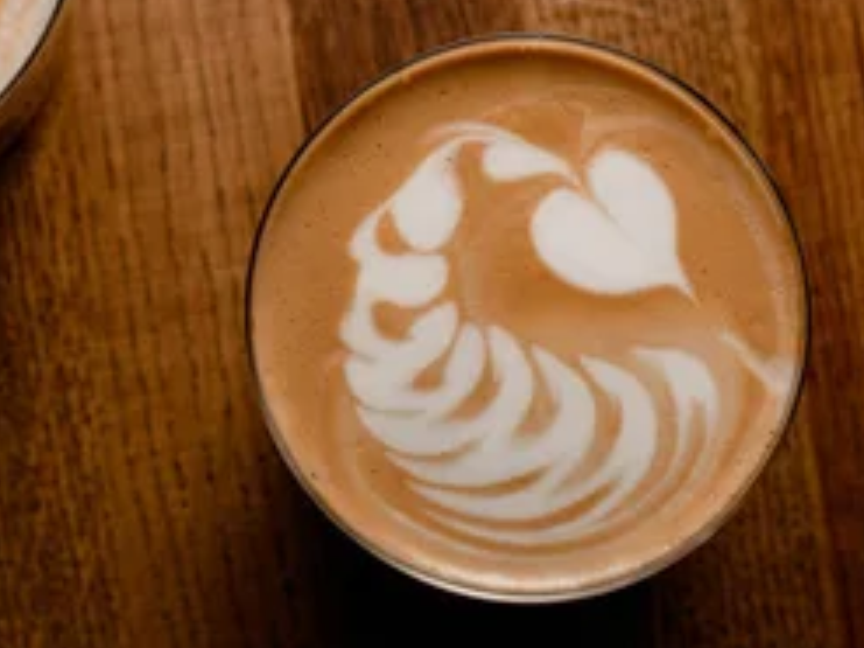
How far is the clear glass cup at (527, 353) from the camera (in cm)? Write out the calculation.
Opposite edges: (527, 34), (527, 605)
Real size: about 9.1 cm
Size in the image = 605 - 34 = 571 px
Focal length: about 3620 px
Depth = focal length * real size / size in the image = 3620 * 9.1 / 571 = 57.7 cm
